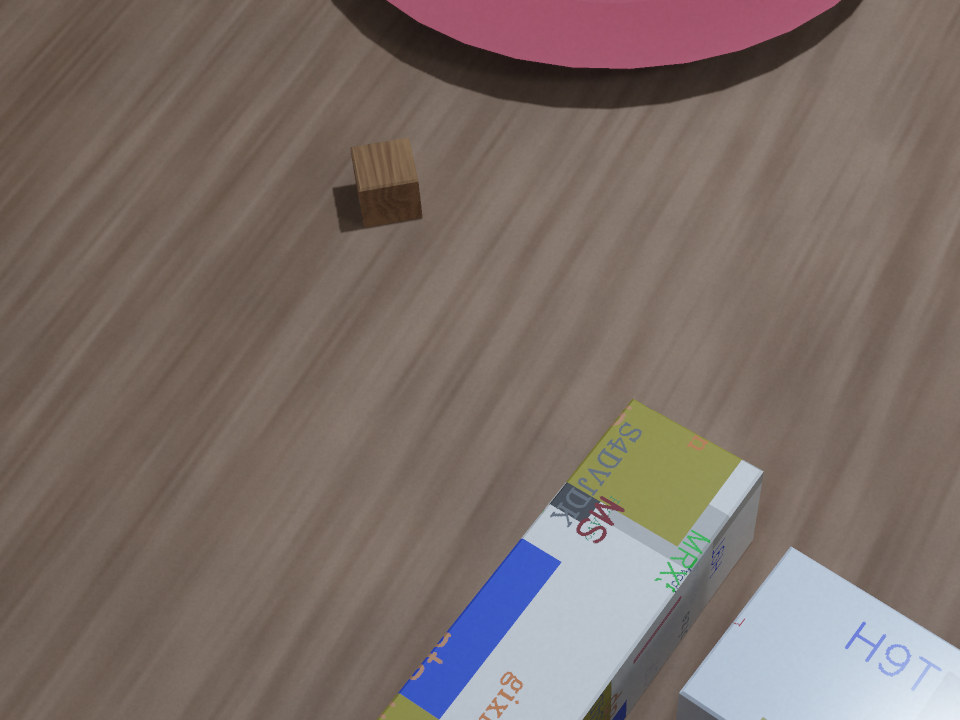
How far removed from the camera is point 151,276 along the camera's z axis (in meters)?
0.599

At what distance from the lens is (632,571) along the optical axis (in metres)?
0.481

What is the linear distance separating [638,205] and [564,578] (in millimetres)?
171

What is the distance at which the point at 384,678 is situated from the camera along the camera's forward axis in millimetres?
511

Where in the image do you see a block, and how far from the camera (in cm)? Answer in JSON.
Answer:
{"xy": [386, 182], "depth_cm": 59.2}

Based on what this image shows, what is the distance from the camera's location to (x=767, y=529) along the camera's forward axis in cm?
53.3

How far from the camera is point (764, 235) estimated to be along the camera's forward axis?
597 millimetres

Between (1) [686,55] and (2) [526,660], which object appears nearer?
(2) [526,660]

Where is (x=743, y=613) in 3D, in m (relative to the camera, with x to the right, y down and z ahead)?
(0.068, 0.065, 0.458)

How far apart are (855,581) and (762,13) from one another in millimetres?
220

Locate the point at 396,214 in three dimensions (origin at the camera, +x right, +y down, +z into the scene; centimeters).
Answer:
(-2.8, -4.9, 60.4)

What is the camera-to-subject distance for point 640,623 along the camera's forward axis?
1.550 ft

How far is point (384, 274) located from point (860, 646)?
21.7 centimetres

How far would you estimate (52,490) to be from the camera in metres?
0.553

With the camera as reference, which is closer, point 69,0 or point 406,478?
point 406,478

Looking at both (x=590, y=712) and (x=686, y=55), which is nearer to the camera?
(x=590, y=712)

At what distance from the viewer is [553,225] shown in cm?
60.4

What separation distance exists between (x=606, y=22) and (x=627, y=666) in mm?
266
